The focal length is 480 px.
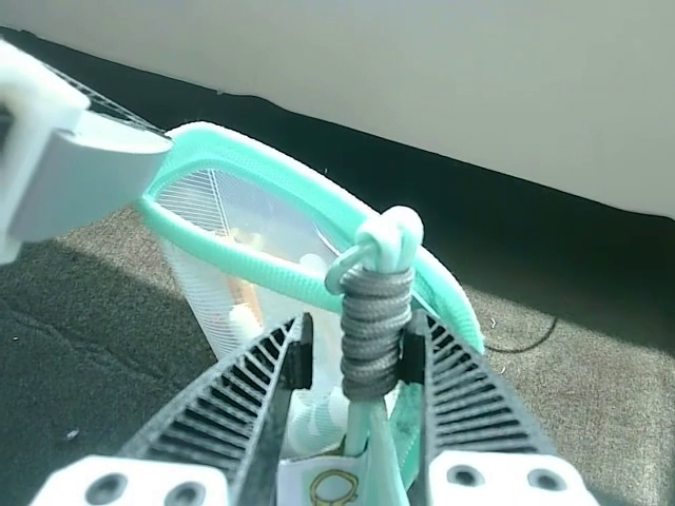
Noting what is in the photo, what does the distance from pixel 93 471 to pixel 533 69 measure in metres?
0.381

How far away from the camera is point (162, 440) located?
87 millimetres

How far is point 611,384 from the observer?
31.3cm

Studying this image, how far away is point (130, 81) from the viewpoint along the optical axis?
1.719ft

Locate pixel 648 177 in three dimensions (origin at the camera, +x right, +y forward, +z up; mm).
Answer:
(247, 376, 53)

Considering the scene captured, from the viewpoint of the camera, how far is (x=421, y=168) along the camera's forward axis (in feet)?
1.412

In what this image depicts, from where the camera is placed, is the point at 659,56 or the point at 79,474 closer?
the point at 79,474

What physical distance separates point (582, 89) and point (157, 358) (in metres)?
0.357

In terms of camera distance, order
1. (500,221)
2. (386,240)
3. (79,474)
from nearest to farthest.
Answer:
(79,474)
(386,240)
(500,221)

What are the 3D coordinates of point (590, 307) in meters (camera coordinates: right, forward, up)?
(0.184, 0.346, -0.044)

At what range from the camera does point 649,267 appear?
1.191 ft

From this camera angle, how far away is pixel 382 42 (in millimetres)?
400

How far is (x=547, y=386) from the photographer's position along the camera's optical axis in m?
0.314

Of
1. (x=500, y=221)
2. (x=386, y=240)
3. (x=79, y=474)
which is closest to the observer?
(x=79, y=474)

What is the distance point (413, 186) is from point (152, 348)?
0.246 metres

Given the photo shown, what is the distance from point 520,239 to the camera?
38.1 centimetres

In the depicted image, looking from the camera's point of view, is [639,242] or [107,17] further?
[107,17]

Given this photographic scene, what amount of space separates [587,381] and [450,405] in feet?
0.876

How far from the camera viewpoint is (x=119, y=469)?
0.076 meters

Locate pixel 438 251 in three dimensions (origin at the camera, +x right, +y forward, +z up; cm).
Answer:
(8.3, 37.7, -0.5)

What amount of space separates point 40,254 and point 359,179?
261mm

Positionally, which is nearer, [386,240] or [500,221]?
[386,240]

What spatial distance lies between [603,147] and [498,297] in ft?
0.490
